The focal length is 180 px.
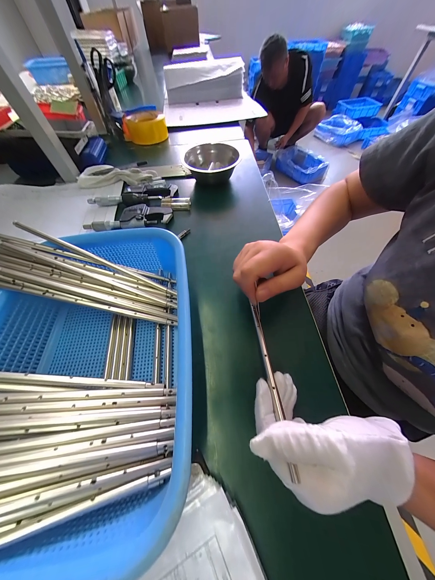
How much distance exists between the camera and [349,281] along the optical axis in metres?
0.340

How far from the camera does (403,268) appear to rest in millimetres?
193

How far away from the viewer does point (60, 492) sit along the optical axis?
5.28 inches

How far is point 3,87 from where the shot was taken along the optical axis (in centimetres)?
29.2

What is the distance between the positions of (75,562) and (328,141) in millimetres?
2694

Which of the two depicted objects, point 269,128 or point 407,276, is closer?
point 407,276

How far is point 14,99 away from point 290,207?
1.034 meters

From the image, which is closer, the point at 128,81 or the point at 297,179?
the point at 128,81

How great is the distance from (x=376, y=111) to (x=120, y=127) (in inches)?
96.76

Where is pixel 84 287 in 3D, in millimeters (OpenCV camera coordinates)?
(-163, -3, 226)

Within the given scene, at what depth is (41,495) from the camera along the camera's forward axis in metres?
0.130

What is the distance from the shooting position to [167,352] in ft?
0.762

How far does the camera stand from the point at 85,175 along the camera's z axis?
0.412 meters

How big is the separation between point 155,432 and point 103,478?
0.044 meters

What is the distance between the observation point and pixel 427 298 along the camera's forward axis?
0.174 metres

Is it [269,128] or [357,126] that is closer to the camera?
[269,128]

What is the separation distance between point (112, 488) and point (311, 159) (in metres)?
2.107

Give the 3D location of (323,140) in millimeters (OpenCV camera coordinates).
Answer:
(1049, -1482, 1825)

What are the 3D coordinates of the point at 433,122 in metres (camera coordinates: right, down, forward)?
(0.200, -0.155, 0.170)

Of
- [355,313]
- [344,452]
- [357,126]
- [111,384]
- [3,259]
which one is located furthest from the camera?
[357,126]

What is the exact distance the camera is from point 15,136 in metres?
0.371

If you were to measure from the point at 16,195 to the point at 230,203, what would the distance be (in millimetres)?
463

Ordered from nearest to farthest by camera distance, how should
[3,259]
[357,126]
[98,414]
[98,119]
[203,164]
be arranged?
[98,414]
[3,259]
[203,164]
[98,119]
[357,126]
